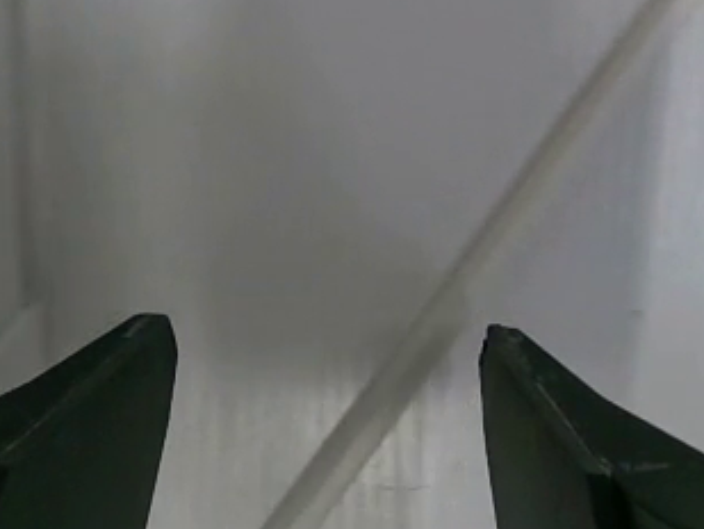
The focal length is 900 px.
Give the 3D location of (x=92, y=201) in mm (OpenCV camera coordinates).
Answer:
(-47, -11, 161)

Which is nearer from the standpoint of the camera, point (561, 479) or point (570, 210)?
point (561, 479)

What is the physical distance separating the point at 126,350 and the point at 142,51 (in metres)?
0.05

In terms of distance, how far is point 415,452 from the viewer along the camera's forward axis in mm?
173

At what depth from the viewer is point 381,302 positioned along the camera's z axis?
16.5 cm

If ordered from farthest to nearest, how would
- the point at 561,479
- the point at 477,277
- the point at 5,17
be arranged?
the point at 477,277 → the point at 5,17 → the point at 561,479

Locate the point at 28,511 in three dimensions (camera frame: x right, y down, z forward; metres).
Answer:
(-0.032, 0.025, 0.089)

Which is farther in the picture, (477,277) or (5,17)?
(477,277)

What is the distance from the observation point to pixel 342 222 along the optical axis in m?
0.16

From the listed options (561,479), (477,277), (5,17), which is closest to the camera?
(561,479)

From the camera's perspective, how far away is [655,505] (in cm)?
7.4

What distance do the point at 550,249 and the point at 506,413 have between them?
0.146ft

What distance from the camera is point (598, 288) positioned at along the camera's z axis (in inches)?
6.42

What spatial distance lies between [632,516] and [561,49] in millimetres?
98

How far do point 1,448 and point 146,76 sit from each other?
8.1 centimetres

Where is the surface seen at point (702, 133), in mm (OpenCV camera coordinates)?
(61, -23, 155)

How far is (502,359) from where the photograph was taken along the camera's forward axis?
0.13 m

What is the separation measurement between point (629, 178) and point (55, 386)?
10.2cm

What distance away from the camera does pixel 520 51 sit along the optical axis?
0.498 ft

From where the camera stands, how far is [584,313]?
0.539 ft

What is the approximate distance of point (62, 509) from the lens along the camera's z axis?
0.10 m

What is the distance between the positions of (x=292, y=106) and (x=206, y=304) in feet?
0.13
